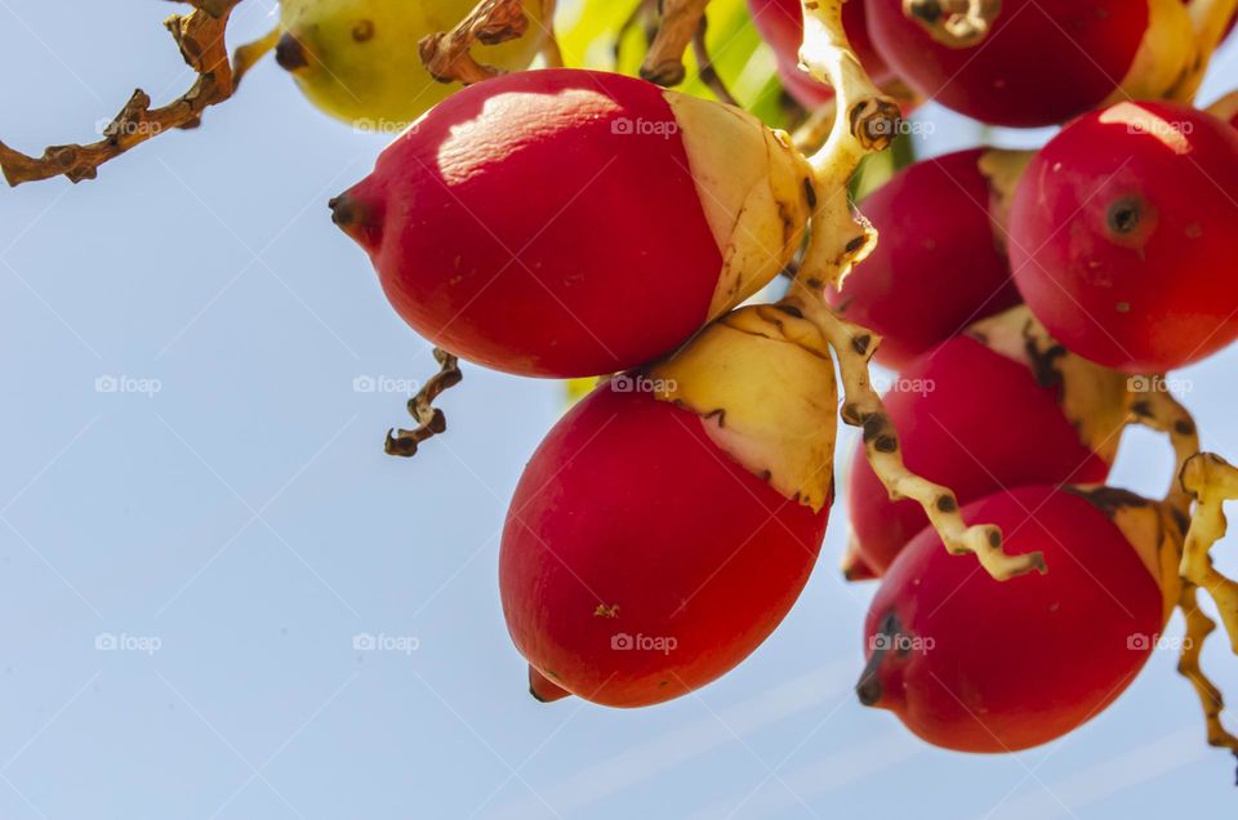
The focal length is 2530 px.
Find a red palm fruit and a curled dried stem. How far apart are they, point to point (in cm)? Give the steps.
Red palm fruit: pixel (577, 221), depth ≈ 18.1 cm
Curled dried stem: pixel (890, 450), depth ≈ 17.8 cm
Offset across the image ≈ 2.8 cm
Depth offset = 18.1 - 17.8 = 0.3 cm
Distance = √(offset across the image² + depth offset²) = √(2.8² + 0.3²) = 2.8 cm
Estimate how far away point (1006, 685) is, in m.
0.206
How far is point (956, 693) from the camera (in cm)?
20.7
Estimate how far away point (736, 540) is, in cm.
18.3
